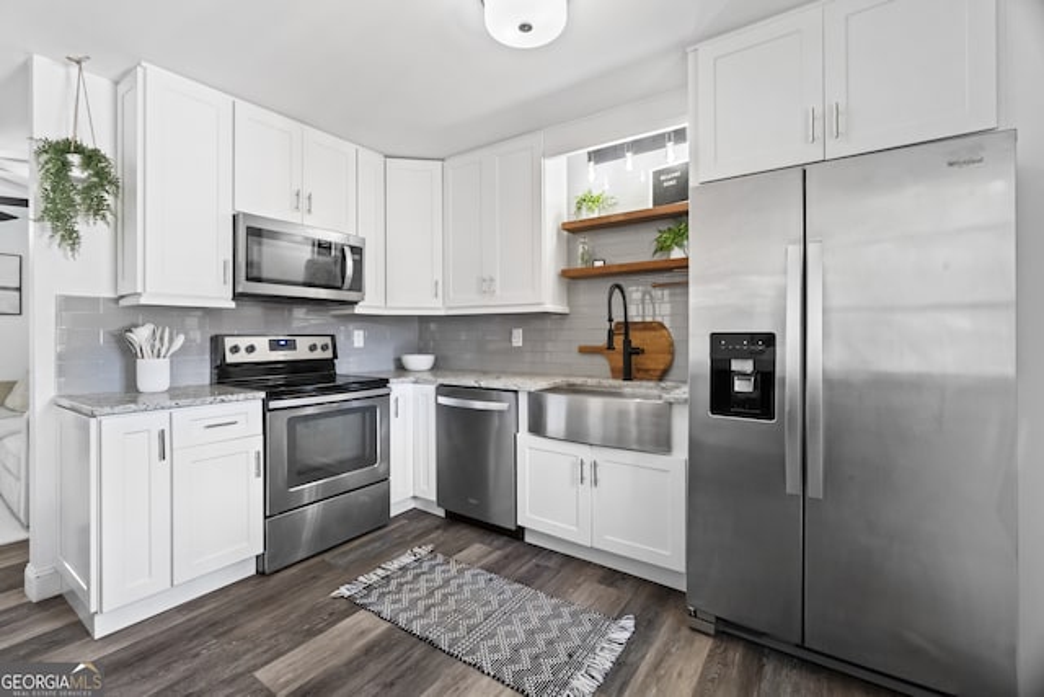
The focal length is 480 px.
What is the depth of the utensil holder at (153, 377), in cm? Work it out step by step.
Endpoints: (135, 375), (170, 375)
Real size ≈ 17.0 cm
Size in pixels = 170 − 135 = 35 px
Distance from the camera = focal length × real size ÷ size in pixels = 480 × 17.0 ÷ 35 = 233.1 cm
